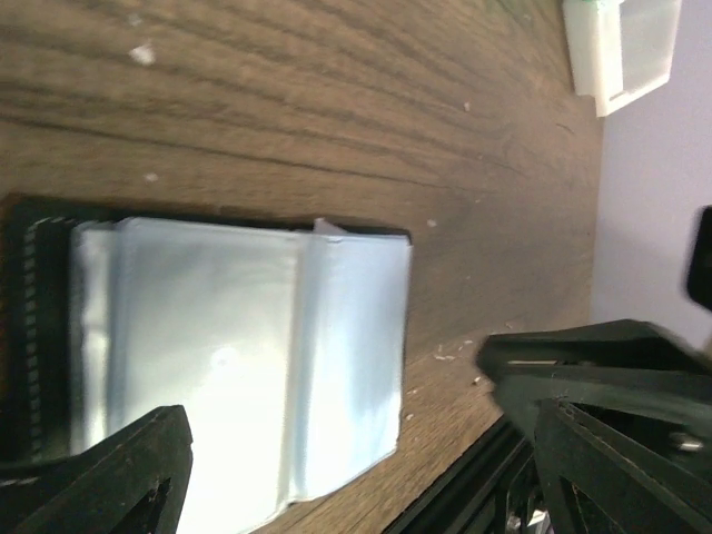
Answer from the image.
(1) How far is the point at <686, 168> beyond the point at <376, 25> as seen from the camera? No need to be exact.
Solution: Seen from the camera, the point at <686, 168> lies further off than the point at <376, 25> by about 395 millimetres.
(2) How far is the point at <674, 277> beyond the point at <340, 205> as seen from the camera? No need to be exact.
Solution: Seen from the camera, the point at <674, 277> lies further off than the point at <340, 205> by about 422 millimetres.
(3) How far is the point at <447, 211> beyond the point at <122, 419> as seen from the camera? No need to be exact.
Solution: Seen from the camera, the point at <447, 211> lies further off than the point at <122, 419> by about 142 millimetres.
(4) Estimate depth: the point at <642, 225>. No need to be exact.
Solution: The z-distance from the camera to the point at <642, 225> is 613 millimetres.
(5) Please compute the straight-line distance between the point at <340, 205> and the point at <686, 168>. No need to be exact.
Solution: The real-world distance between the point at <340, 205> and the point at <686, 168> is approximately 611 millimetres.
